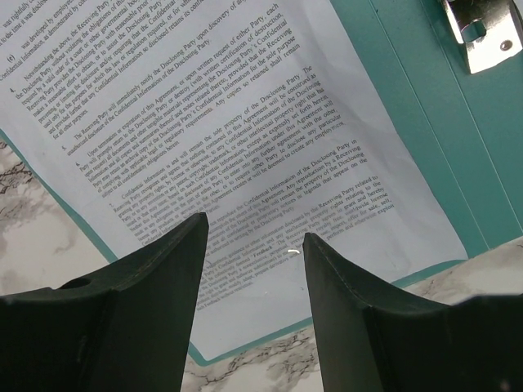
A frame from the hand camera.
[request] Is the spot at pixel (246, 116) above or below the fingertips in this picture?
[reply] In the picture, the spot at pixel (246, 116) is above the fingertips.
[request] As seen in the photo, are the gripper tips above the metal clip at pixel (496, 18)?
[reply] No.
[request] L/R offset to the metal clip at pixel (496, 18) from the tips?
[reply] Estimate: 12.0 cm to the right.
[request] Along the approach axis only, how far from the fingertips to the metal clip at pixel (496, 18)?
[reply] About 8.5 cm, forward only.
